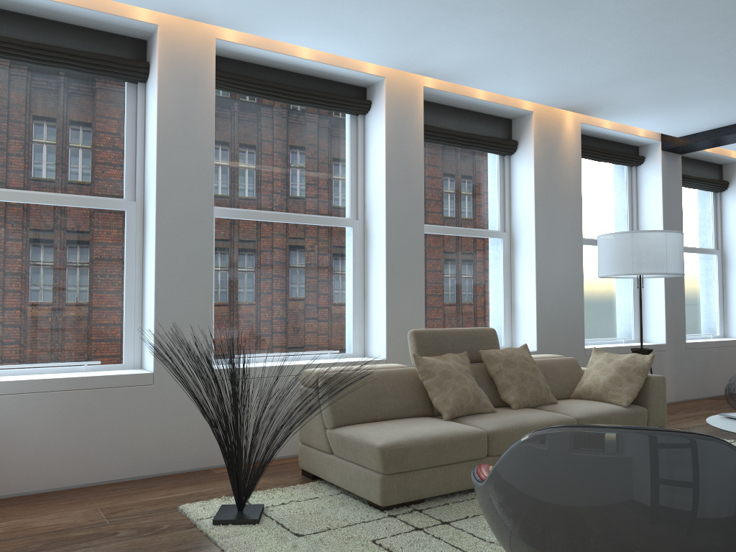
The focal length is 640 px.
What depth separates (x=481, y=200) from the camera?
20.7 ft

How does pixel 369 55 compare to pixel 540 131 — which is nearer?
pixel 369 55

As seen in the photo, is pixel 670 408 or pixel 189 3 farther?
pixel 670 408

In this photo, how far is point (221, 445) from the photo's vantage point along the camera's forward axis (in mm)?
3273

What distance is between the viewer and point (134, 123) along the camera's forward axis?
4.53m

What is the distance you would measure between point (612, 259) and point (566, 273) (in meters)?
0.98

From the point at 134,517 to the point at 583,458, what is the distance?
8.82ft

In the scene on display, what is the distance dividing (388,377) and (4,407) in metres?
2.30

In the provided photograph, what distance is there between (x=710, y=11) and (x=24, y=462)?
16.7ft

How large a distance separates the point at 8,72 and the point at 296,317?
2606 millimetres

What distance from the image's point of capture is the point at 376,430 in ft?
12.0

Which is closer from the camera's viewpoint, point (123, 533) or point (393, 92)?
point (123, 533)

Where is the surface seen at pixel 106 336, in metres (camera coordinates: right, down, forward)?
(-1.79, 0.41, 4.34)

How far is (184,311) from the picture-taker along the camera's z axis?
4.30 meters

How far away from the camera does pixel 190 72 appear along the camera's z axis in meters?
4.40

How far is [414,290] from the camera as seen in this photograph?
17.5ft

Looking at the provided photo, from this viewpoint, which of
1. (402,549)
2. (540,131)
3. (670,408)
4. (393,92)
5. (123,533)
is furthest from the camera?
(670,408)

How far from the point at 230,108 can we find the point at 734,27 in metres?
3.63

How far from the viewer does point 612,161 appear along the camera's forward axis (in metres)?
7.27

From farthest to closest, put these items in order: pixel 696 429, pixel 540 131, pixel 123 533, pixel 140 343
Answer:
pixel 540 131, pixel 696 429, pixel 140 343, pixel 123 533

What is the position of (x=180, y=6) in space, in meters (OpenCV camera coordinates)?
(-1.18, -1.70, 4.01)

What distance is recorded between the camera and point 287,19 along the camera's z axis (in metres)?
4.20

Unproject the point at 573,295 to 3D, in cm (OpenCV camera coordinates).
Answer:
(207, 20, 641)
